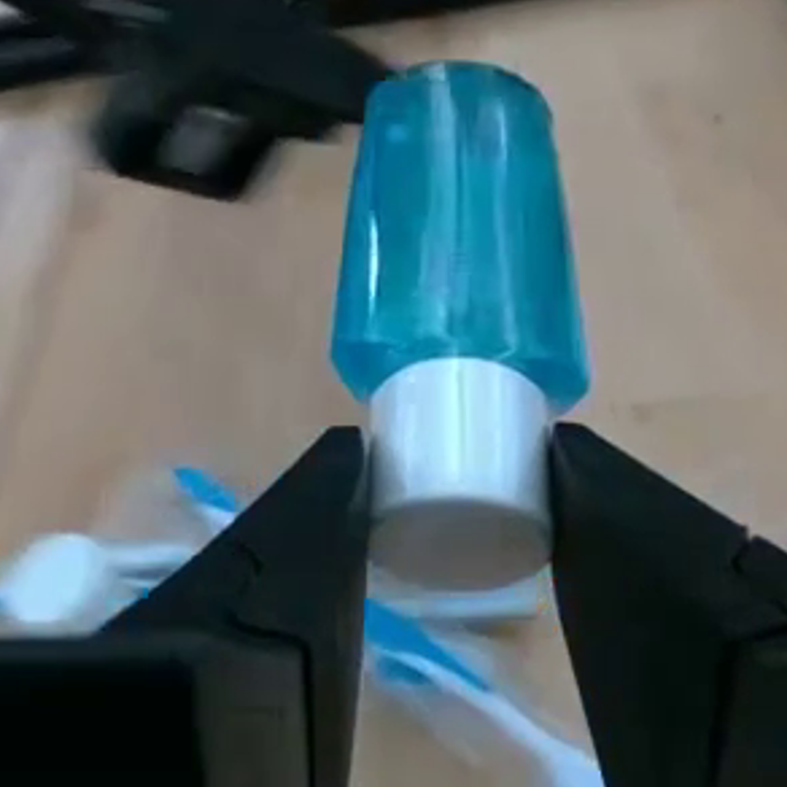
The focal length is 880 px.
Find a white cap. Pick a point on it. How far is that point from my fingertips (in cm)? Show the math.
Where the fingertips would meet: at (451, 459), depth: about 10.9 cm
White cap: at (456, 411), depth: about 10.2 cm
Ahead = object depth - fingertip depth = 10.2 - 10.9 = -0.7 cm
Right of the fingertips: about 0.0 cm
Down from the fingertips: about -0.7 cm
Distance = sqrt(ahead^2 + right^2 + down^2) = sqrt((-0.7)^2 + 0.0^2 + (-0.7)^2) = 1.0 cm
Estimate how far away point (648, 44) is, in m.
0.463
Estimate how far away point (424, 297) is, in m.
0.116
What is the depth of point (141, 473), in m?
0.317
